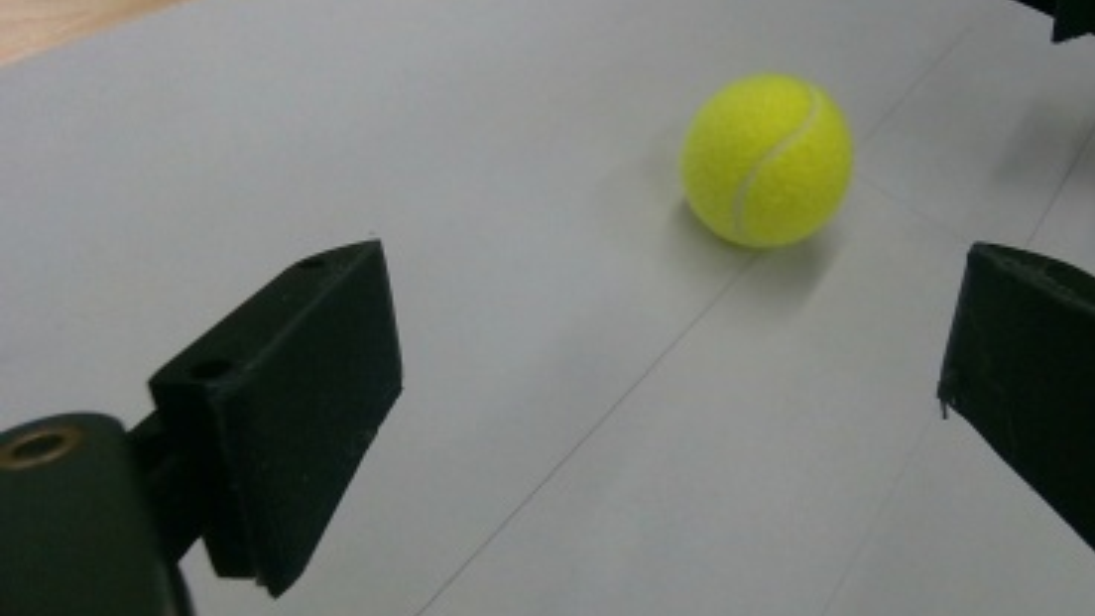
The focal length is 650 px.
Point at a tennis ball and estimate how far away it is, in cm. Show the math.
Location: (769, 156)
Endpoints: (682, 160), (852, 160)
Span in the image = 852 - 682 = 170 px
Physical span: about 6.3 cm
Distance from the camera = focal length * physical span / span in the image = 650 * 6.3 / 170 = 24.1 cm
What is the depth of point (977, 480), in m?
0.23
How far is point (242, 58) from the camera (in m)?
0.30
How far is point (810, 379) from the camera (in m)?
0.25
